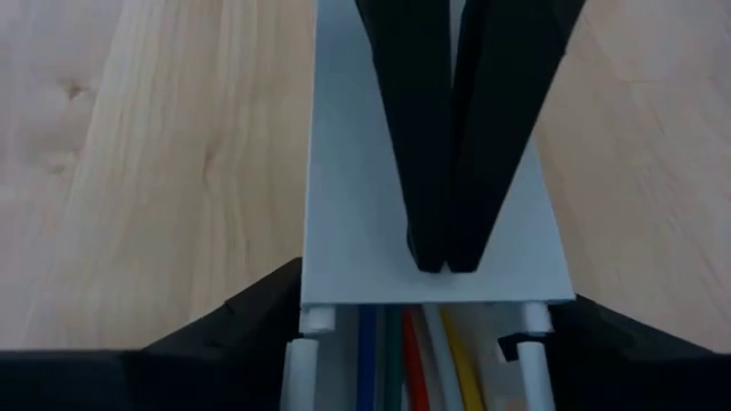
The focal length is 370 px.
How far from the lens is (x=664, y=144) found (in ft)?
0.483

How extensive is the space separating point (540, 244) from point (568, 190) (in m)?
0.068

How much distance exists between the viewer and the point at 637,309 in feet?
0.380

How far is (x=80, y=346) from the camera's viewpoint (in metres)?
0.102

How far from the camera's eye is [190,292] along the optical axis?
110mm

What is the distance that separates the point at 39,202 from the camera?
0.120m

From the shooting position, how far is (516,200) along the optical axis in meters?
0.084

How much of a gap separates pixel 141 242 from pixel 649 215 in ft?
0.570

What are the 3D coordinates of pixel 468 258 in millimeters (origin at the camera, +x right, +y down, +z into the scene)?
(20, 10, 73)

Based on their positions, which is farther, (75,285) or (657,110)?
(657,110)

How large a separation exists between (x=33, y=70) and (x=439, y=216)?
0.173 metres

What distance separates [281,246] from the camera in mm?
119

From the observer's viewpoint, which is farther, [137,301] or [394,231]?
[137,301]

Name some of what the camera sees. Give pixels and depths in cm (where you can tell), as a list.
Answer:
- cables (396, 364)
- flat white lid (377, 171): 8.4 cm

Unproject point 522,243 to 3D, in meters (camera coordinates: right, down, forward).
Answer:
(0.033, 0.007, 0.079)

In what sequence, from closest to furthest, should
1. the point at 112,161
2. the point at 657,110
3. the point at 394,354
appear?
the point at 394,354 → the point at 112,161 → the point at 657,110

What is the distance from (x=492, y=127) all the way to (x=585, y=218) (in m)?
0.086

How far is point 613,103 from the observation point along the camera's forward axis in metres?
0.156
